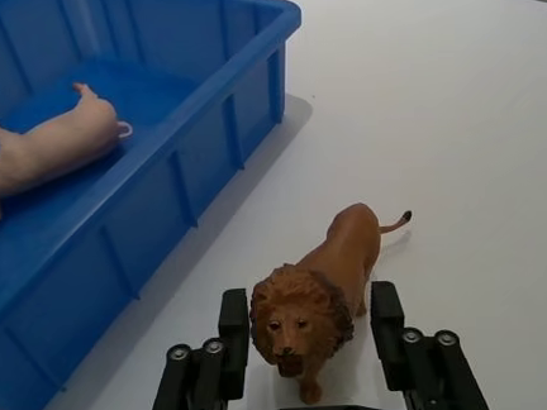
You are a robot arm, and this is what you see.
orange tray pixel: not in frame
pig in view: yes
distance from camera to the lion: 176 millimetres
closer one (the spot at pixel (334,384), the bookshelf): can't see any bookshelf
